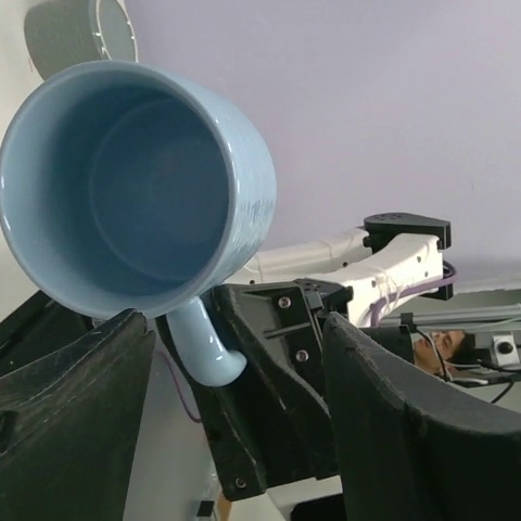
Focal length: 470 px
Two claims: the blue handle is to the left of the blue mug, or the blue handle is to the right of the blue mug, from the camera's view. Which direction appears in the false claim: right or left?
Left.
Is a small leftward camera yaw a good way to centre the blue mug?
Yes.
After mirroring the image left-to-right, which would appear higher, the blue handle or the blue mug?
The blue mug.
